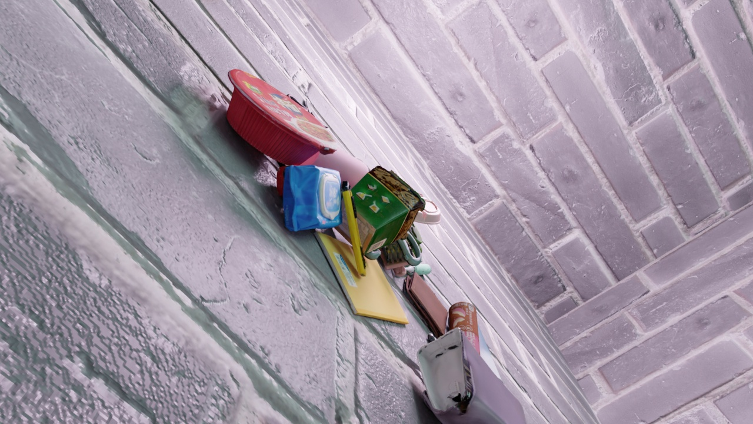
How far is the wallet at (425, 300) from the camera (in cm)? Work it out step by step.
Edge pixels: (407, 275), (445, 330)
Actual size across the line of sight ~ 13.4 cm
Size in the image = sqrt((445 - 407)**2 + (330 - 275)**2) = 67 px
Focal length ~ 540 px
Depth = focal length * actual size / size in the image = 540 * 13.4 / 67 = 108.0 cm
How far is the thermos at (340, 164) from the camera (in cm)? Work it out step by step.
Edge pixels: (301, 164), (369, 169)
Actual size across the line of sight ~ 13.0 cm
Size in the image = sqrt((369 - 301)**2 + (169 - 164)**2) = 68 px
Depth = focal length * actual size / size in the image = 540 * 13.0 / 68 = 103.2 cm
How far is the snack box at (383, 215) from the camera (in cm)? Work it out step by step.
Edge pixels: (376, 166), (404, 239)
Actual size across the line of sight ~ 13.3 cm
Size in the image = sqrt((404 - 376)**2 + (239 - 166)**2) = 78 px
Depth = focal length * actual size / size in the image = 540 * 13.3 / 78 = 92.1 cm
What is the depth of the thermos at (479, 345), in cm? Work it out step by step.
Edge pixels: (471, 309), (497, 377)
Actual size across the line of sight ~ 15.0 cm
Size in the image = sqrt((497 - 471)**2 + (377 - 309)**2) = 73 px
Depth = focal length * actual size / size in the image = 540 * 15.0 / 73 = 111.0 cm
